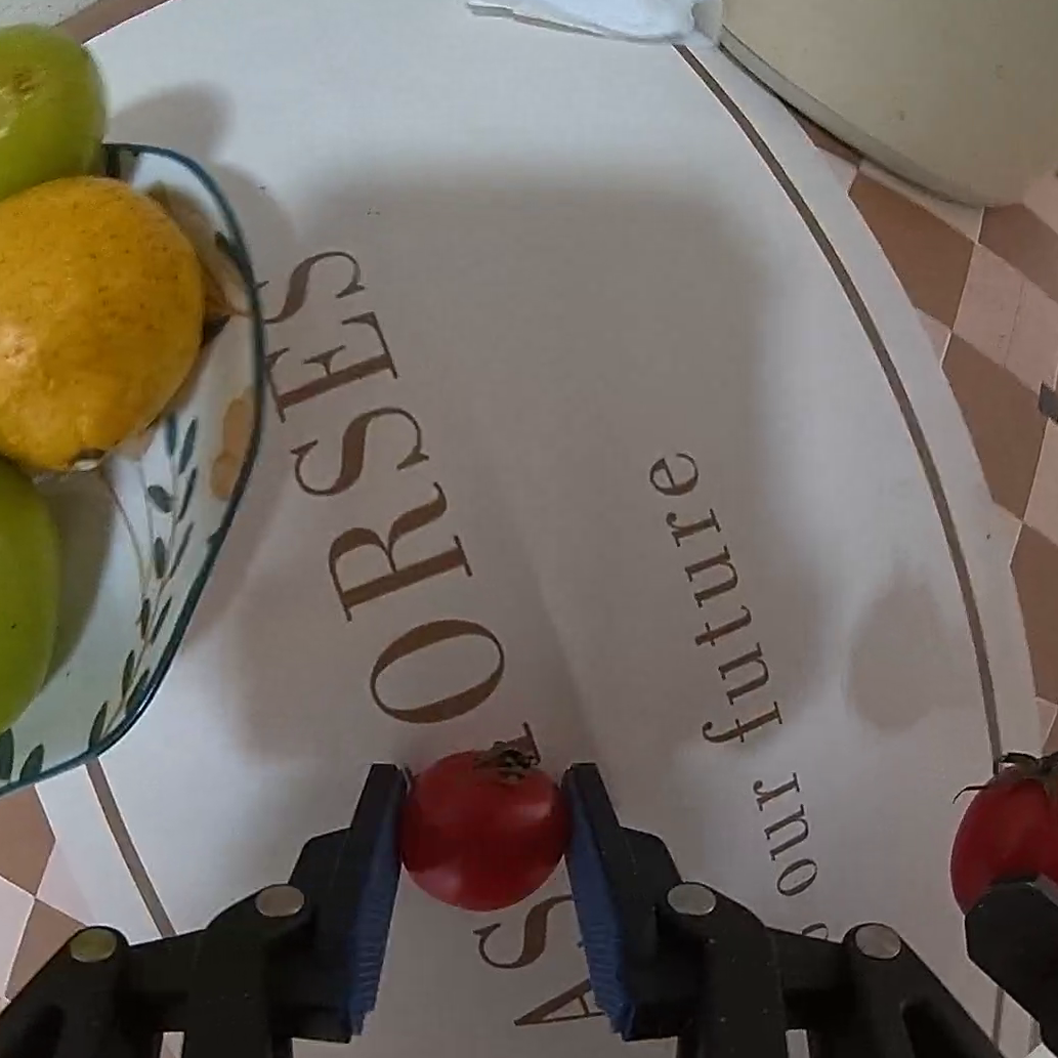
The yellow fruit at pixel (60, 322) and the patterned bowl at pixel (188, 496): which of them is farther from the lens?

the patterned bowl

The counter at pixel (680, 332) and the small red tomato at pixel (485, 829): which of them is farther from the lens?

the counter

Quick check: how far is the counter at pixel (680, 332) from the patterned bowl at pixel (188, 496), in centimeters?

approximately 11.9 centimeters

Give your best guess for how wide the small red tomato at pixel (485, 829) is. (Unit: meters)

approximately 0.032 meters

